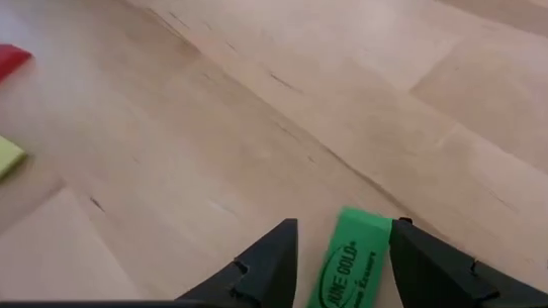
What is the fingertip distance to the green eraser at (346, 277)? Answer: 0.015 metres
